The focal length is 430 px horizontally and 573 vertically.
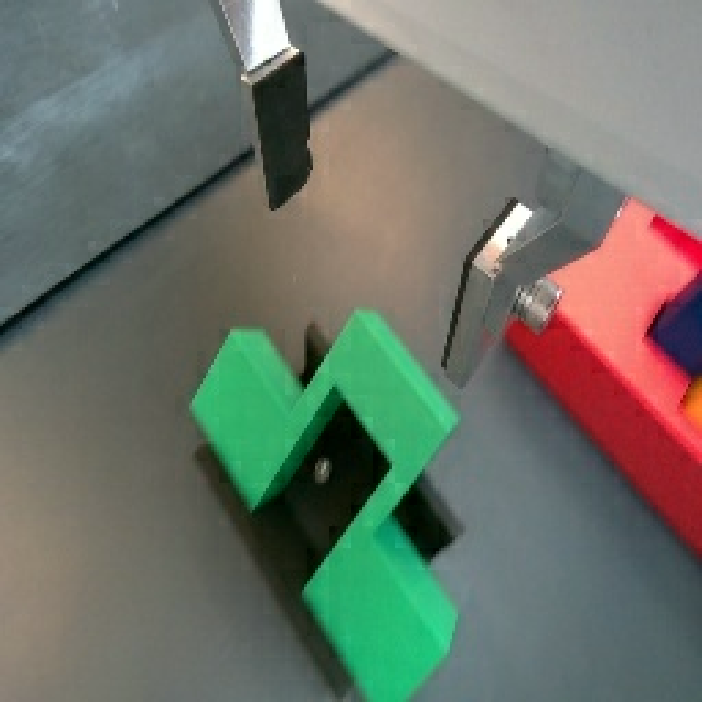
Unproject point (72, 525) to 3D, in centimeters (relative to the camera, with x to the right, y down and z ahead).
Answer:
(-15.9, 7.7, 24.9)

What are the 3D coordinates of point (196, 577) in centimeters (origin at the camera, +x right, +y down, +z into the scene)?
(-8.5, 9.8, 24.5)

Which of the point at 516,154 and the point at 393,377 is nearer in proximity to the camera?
the point at 393,377

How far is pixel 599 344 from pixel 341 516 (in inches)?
6.88

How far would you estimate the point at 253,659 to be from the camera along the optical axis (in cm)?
23.3

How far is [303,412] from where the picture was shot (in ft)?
0.713

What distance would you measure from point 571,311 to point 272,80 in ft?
0.692

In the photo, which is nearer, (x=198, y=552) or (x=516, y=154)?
(x=198, y=552)

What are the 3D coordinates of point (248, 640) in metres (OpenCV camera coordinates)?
(-0.053, 0.121, 0.236)

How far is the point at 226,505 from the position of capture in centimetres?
22.5

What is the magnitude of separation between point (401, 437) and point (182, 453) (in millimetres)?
148

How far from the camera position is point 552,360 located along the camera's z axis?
286mm

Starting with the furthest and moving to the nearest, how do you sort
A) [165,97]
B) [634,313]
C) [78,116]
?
[165,97]
[78,116]
[634,313]

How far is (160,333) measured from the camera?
296 millimetres

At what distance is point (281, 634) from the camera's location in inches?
9.37

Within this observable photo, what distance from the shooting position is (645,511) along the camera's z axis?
0.280 m

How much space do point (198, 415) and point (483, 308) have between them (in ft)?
0.597

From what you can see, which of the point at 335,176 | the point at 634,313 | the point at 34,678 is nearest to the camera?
the point at 34,678

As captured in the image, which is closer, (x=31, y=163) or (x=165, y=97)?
(x=31, y=163)

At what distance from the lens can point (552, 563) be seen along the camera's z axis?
26.3 cm

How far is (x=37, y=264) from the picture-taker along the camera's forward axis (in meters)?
0.285

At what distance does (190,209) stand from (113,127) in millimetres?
65

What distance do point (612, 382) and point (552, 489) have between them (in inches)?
2.52
